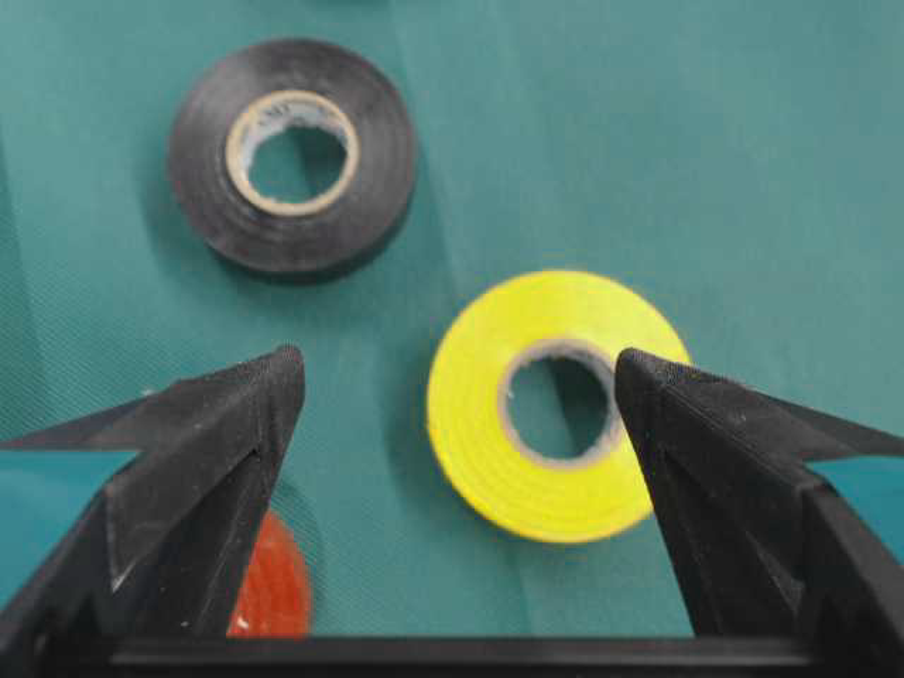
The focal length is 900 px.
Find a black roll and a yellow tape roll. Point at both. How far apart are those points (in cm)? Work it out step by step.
Black roll: at (341, 232), depth ≈ 25.1 cm
Yellow tape roll: at (560, 314), depth ≈ 24.8 cm
Offset in the image plane ≈ 6.5 cm
Depth offset = 25.1 - 24.8 = 0.3 cm
Total distance = sqrt(offset in the image plane^2 + depth offset^2) = sqrt(6.5^2 + 0.3^2) = 6.5 cm
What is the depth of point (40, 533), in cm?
9.1
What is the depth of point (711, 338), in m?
0.268
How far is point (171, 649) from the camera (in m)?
0.085
